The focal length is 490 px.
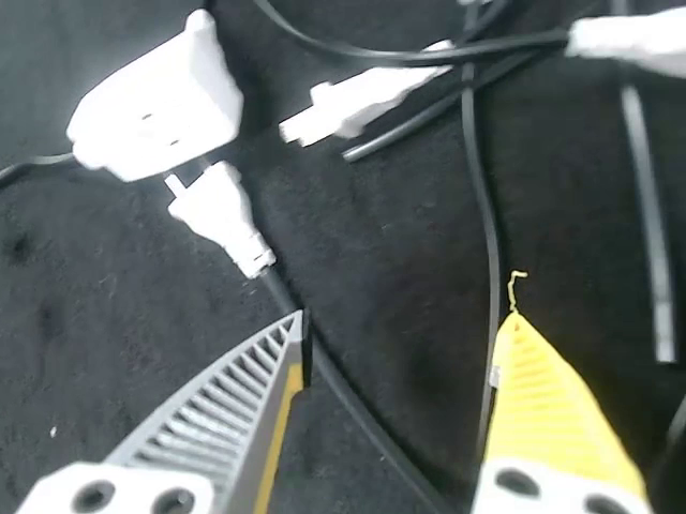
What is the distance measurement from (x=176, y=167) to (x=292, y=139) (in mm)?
53

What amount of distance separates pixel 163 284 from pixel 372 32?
0.116 m

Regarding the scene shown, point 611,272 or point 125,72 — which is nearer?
point 611,272

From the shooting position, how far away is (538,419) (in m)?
0.091

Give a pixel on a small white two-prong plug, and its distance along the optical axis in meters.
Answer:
(220, 214), 0.166 meters

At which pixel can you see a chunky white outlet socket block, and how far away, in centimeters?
(155,102), 15.4 centimeters

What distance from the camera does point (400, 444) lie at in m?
0.141

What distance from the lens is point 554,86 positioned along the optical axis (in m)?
0.144

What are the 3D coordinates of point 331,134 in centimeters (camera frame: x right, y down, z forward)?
(0.0, -4.0, 16.6)

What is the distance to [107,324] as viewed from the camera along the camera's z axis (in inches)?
7.30

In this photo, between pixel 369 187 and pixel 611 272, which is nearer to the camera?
pixel 611 272

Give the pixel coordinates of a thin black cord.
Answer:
[354,402]

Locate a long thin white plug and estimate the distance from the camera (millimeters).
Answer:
(359, 96), 147 millimeters

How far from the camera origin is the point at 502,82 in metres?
0.149

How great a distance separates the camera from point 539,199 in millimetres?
140

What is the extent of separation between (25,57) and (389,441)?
0.235 meters

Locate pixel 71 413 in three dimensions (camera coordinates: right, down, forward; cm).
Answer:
(-9.8, 6.1, 18.4)

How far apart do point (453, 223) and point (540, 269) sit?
0.090 ft

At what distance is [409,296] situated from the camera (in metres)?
0.148

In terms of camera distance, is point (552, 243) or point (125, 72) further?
point (125, 72)

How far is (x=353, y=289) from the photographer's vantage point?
15.4 centimetres
